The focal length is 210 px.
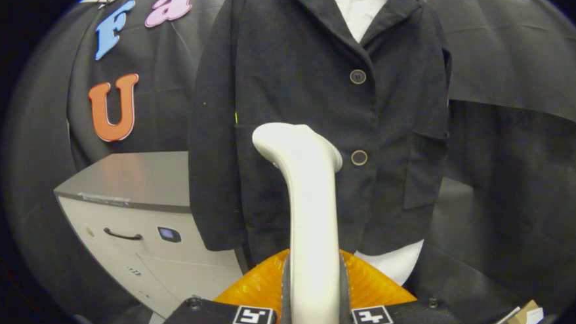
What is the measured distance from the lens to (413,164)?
292 millimetres

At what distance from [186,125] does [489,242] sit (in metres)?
1.342

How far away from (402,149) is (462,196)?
73.5cm

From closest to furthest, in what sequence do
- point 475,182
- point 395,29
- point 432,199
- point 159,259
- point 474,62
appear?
point 395,29
point 432,199
point 159,259
point 474,62
point 475,182

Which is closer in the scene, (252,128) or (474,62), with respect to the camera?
(252,128)

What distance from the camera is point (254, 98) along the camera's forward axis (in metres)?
0.256

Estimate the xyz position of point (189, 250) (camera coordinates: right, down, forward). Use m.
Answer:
(-0.202, 0.195, 0.351)

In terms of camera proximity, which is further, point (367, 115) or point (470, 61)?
point (470, 61)

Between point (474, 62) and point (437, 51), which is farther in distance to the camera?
point (474, 62)

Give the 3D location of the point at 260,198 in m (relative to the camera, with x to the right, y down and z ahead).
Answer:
(-0.039, 0.056, 0.281)

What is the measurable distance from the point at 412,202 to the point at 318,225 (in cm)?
26.3

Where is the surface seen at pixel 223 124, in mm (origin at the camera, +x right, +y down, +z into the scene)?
(-85, -55, 264)

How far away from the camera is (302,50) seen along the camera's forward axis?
24.7cm

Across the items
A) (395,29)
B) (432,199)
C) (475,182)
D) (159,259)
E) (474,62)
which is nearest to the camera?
(395,29)

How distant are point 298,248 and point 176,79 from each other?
80.2 centimetres

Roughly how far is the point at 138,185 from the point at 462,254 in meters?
1.228

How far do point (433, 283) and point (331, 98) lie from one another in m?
1.207

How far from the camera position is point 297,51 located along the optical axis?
247 mm

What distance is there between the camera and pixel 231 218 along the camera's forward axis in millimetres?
301

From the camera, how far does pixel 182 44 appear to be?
597 mm

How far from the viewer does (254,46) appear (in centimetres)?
24.2

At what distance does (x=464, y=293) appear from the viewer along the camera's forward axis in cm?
52.9

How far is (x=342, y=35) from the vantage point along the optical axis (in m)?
0.237
